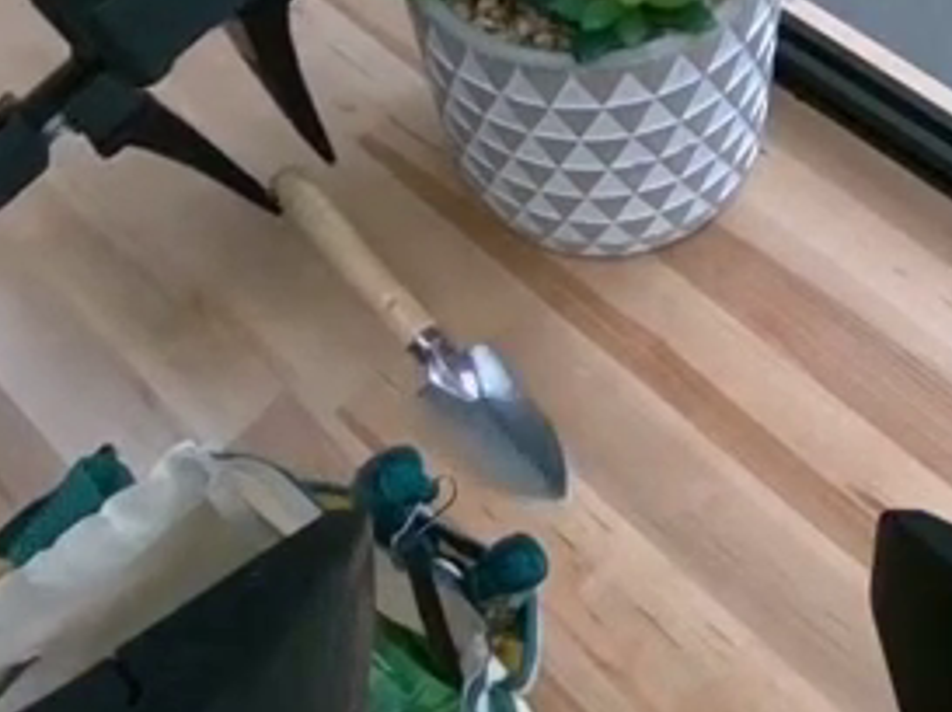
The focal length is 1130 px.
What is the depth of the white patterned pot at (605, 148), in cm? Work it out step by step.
Real size ≈ 11.5 cm
Opposite edges: (455, 143), (773, 62)
Size in the image = sqrt((773 - 455)^2 + (143 - 62)^2) = 328 px
Depth = focal length * real size / size in the image = 1130 * 11.5 / 328 = 39.6 cm
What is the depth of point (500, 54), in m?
0.347
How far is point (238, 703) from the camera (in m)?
0.069
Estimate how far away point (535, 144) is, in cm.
38.3
